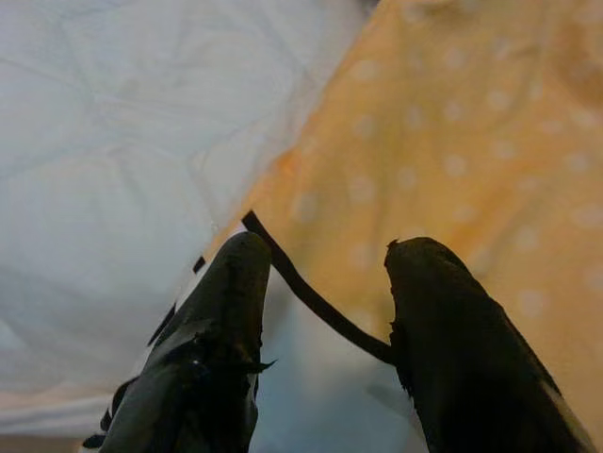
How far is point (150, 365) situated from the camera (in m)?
0.063

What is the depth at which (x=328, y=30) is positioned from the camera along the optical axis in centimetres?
22.2

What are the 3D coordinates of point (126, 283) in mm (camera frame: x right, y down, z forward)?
(-74, 25, 162)

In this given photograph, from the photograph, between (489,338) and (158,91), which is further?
(158,91)

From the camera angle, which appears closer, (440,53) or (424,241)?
(424,241)

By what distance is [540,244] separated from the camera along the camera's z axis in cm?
15.1

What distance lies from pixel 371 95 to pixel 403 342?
0.108 metres

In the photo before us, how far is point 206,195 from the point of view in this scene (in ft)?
0.567

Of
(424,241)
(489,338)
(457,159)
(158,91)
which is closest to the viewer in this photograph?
(489,338)

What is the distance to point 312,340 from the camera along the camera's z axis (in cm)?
13.7

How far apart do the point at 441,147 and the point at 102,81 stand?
0.174 m

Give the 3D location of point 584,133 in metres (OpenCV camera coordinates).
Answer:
(0.130, -0.042, 0.175)

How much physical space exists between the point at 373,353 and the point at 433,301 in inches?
2.71

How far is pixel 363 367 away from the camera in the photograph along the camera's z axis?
13.6 centimetres

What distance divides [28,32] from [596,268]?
0.298m

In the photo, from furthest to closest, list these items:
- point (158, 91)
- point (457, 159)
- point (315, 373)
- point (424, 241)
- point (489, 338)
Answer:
point (158, 91) → point (457, 159) → point (315, 373) → point (424, 241) → point (489, 338)

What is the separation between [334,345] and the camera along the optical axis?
0.137 meters

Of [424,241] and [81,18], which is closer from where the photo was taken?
[424,241]

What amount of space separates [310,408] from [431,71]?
0.481 ft

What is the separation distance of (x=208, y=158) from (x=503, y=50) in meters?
0.148

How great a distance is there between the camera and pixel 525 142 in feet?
0.564

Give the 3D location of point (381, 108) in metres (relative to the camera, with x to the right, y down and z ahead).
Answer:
(0.034, -0.048, 0.160)

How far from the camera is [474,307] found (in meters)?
0.069
